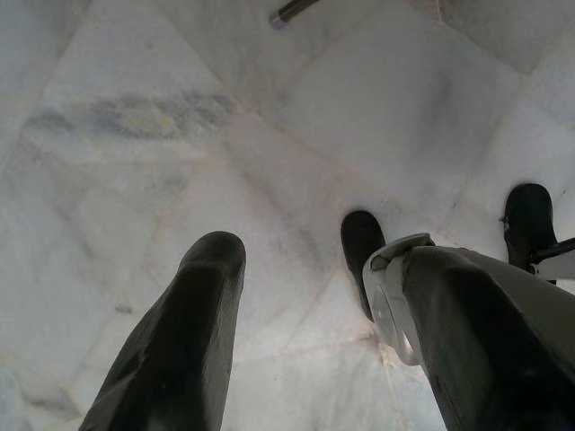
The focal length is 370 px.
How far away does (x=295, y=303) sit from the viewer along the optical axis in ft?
2.081

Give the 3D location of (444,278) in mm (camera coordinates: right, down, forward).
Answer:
(33, 14, 78)

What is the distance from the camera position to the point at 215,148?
2.056 feet

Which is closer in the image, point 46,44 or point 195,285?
point 195,285

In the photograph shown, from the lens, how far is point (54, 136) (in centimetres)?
64.8

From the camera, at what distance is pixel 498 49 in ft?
1.949

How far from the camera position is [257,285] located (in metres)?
0.637

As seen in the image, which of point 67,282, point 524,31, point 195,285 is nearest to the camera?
point 195,285

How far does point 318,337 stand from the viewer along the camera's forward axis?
0.635 m

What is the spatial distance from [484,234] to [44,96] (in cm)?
79.7

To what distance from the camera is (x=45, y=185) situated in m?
0.656

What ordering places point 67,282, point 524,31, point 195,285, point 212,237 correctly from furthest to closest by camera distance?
point 67,282
point 524,31
point 212,237
point 195,285

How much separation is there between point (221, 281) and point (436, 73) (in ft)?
2.079

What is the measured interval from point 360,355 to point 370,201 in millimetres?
265

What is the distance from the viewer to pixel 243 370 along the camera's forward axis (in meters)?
0.647

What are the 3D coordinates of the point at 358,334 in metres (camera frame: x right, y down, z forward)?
(0.116, 0.207, 0.630)

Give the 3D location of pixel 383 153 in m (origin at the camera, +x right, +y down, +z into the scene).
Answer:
(0.154, -0.101, 0.610)

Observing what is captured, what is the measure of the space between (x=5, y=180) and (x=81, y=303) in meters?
0.264

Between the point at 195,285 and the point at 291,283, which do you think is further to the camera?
the point at 291,283

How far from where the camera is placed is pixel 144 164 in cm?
63.8

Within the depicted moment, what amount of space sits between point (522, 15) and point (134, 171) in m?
0.696

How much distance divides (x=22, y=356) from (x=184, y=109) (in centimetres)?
54.7

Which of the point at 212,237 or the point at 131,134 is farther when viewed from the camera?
the point at 131,134
